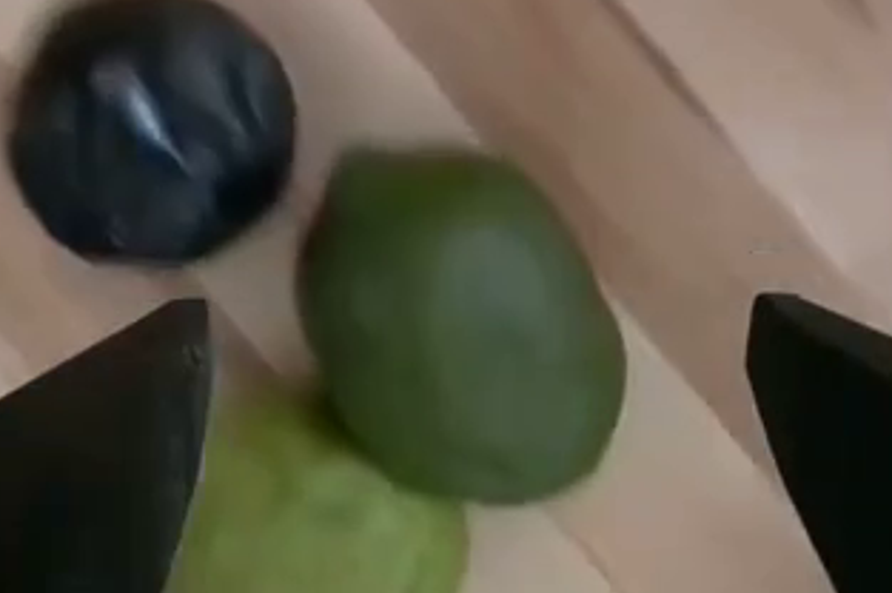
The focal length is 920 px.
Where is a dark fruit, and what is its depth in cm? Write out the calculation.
Pixel: (152, 126)
Edges: (7, 124), (294, 124)
Size in the image = 294 - 7 = 287 px
Real size: about 6.1 cm
Distance = focal length * real size / size in the image = 920 * 6.1 / 287 = 19.6 cm
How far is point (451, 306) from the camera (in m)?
0.177
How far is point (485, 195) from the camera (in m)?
0.182
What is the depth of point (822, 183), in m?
0.207
